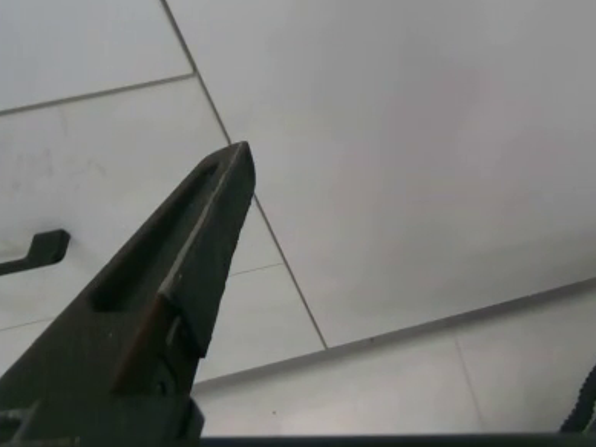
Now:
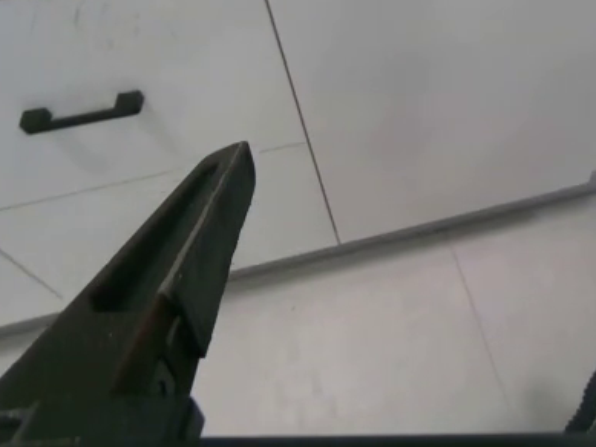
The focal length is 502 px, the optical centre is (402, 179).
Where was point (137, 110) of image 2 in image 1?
[58, 258]
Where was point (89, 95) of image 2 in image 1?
out of view
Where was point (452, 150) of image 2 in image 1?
[460, 257]
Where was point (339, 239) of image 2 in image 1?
[325, 343]
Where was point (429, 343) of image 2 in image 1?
out of view
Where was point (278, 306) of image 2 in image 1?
[256, 407]
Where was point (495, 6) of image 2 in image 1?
[522, 117]
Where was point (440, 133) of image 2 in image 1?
[447, 243]
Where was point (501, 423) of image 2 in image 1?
out of view
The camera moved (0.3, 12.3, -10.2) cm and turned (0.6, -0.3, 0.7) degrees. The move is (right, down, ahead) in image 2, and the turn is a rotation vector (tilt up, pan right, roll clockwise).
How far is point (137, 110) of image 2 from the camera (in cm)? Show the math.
Match in image 1: (58, 258)
Lens distortion: small
With the camera's turn undone = (58, 258) rotated by (-0.6, 0.3, -0.7) degrees = (62, 267)
Parallax in y = 267 - 110 = 157 px
Pixels from centre = 267 - 179 = 88 px
Depth = (focal length × move down - pixels from centre × move ahead) / parallax = (502 × 12.3 - 88 × (-10.2)) / 157 = (6174.6 - (-897.6)) / 157 = 7072.2 / 157 = 45.0 cm
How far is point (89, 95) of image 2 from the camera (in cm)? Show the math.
Match in image 1: out of view, so can't triangulate
Depth by eye ≈ 44.1 cm
